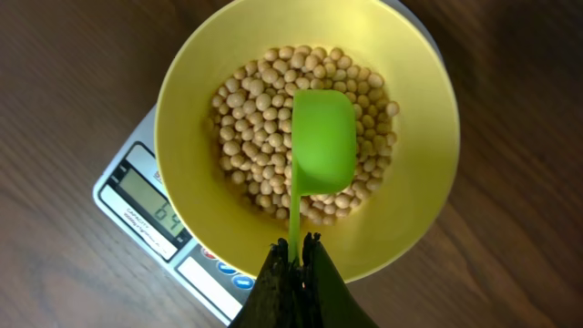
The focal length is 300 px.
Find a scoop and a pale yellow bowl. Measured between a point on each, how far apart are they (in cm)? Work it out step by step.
Scoop: pixel (322, 114), depth ~ 10.8 cm
Pale yellow bowl: pixel (359, 25), depth ~ 11.9 cm
Difference across the image ~ 4.1 cm
Depth difference = 11.9 - 10.8 = 1.1 cm
Distance = sqrt(difference across the image**2 + depth difference**2) = sqrt(4.1**2 + 1.1**2) = 4.2 cm
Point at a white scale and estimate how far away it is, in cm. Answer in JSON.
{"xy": [130, 197], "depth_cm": 19.4}
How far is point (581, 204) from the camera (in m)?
0.189
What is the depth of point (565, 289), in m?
0.197
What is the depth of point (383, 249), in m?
0.123
